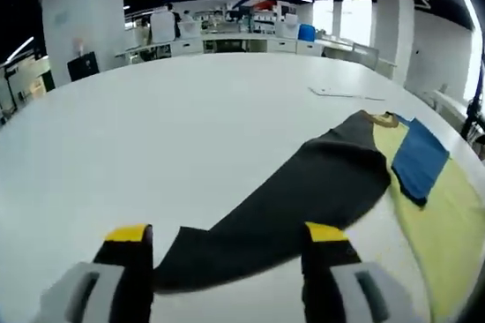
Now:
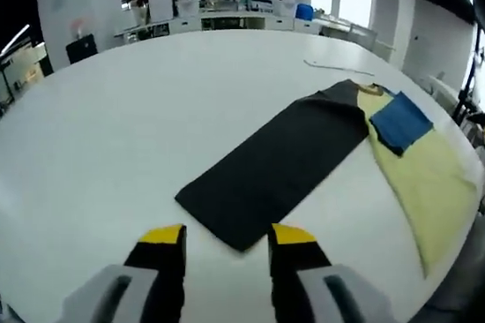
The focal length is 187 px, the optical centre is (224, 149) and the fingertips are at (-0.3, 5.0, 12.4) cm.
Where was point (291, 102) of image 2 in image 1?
[303, 144]
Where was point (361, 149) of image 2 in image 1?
[381, 202]
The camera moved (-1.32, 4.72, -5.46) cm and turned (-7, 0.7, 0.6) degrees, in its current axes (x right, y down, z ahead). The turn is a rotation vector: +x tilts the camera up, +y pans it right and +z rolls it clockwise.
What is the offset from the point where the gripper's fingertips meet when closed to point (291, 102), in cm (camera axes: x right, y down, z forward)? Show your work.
In image 1: (303, 144)
Lens distortion: too large to triangulate
Depth ≈ 30.5 cm
Right of the camera ≈ 11.7 cm
Down from the camera ≈ -8.2 cm
Offset = (right, down, depth) − fingertips = (11.7, -8.2, 30.5) − (-0.3, 5.0, 12.4) = (12.0, -13.2, 18.1) cm
Between the fingers? no
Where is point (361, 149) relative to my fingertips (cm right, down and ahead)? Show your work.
In image 1: (381, 202)
Lens distortion: too large to triangulate
Depth ≈ 22.0 cm
Right of the camera ≈ 20.2 cm
Down from the camera ≈ 0.0 cm
Offset = (right, down, depth) − fingertips = (20.2, 0.0, 22.0) − (-0.3, 5.0, 12.4) = (20.5, -5.0, 9.6) cm
Between the fingers? no
